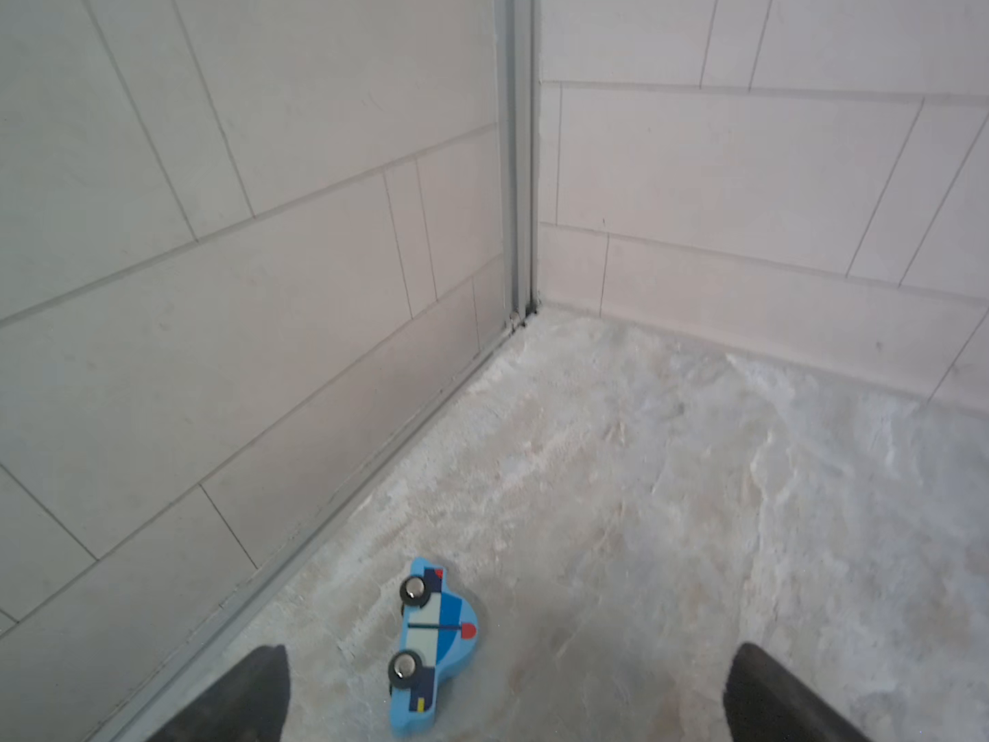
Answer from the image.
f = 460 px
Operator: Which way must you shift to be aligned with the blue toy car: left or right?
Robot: Left
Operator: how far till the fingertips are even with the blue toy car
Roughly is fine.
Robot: 88 mm
